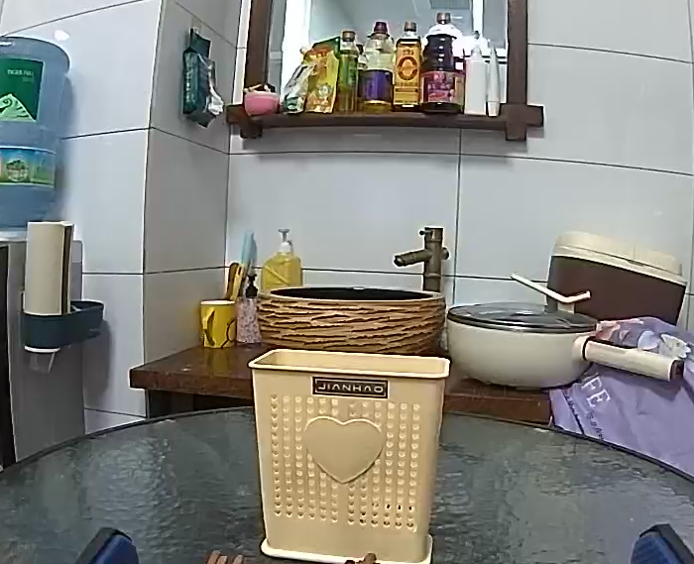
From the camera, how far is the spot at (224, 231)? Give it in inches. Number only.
62
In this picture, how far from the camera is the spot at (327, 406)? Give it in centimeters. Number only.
43
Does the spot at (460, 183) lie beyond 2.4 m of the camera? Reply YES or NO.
NO
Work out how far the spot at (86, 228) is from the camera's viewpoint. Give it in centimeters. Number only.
123
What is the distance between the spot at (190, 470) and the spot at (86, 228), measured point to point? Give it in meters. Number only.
0.78
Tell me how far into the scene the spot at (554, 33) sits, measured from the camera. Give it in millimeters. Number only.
1389
